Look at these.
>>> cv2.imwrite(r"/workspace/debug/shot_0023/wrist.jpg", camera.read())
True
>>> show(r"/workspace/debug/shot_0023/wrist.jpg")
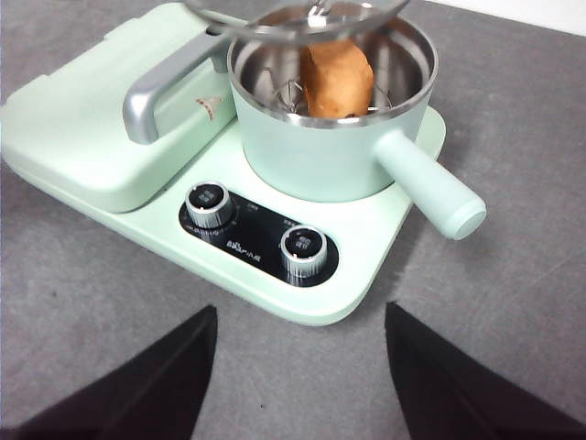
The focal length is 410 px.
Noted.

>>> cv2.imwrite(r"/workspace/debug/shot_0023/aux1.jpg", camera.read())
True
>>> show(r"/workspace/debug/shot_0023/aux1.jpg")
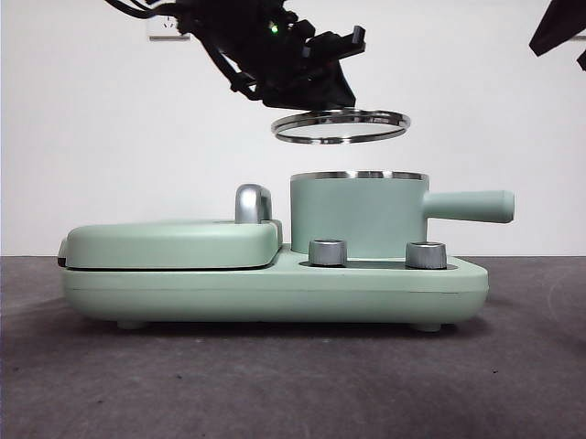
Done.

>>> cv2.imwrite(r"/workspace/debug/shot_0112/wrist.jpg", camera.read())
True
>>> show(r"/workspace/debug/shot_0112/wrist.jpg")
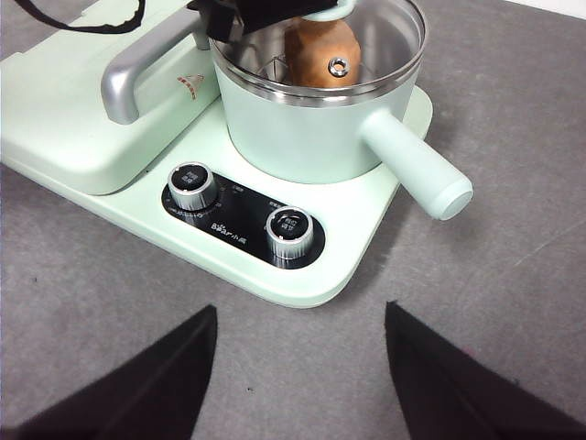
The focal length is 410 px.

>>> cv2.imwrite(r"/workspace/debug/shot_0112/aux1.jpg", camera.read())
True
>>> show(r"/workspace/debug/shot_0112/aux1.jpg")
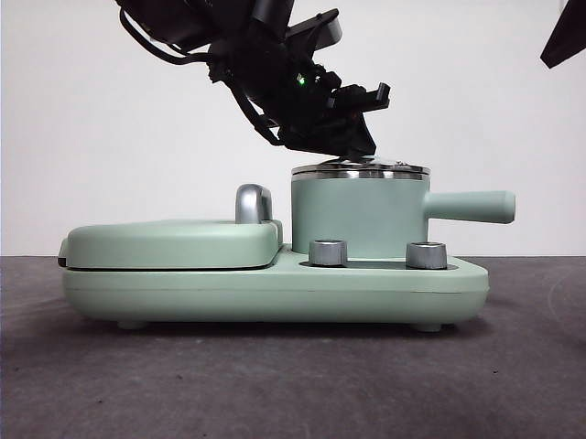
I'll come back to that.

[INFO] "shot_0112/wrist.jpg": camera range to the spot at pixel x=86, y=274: 34.4 cm
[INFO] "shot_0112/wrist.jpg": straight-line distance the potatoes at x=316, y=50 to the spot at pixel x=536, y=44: 38.9 cm
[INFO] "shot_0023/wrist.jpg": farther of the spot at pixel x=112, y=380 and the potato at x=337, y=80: the potato at x=337, y=80
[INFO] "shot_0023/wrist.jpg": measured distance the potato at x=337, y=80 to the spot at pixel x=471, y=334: 22.0 cm
